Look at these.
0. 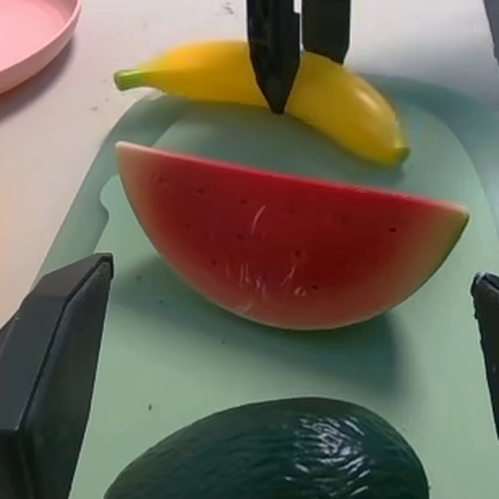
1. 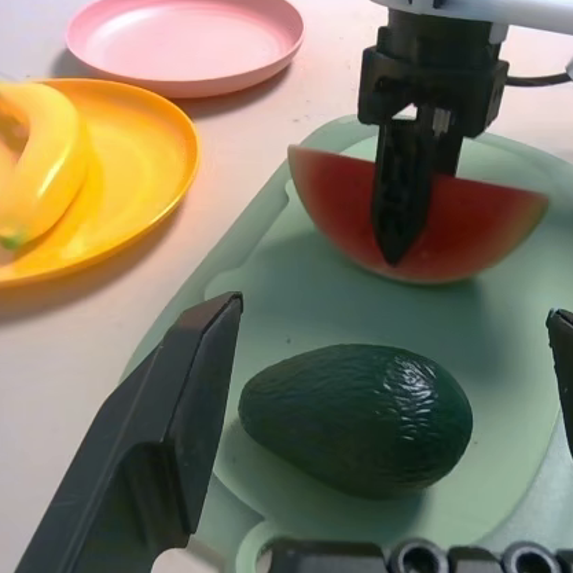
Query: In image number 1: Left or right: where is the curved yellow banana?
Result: Left
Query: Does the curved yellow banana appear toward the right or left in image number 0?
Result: Right
